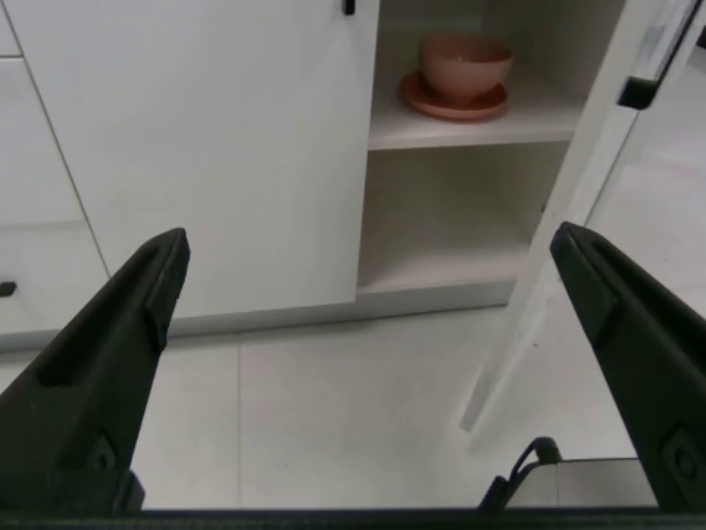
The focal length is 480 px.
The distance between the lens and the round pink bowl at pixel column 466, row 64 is 27.7in.
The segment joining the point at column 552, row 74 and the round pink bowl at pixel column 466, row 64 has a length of 9.6in.
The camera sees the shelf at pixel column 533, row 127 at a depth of 28.8in.
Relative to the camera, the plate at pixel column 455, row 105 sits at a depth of 29.0in.
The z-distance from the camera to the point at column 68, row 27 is 20.0in.
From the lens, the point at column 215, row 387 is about 32.6in away.
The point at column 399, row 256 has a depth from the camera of 36.3in.
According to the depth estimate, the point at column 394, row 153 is 44.5in from the camera.
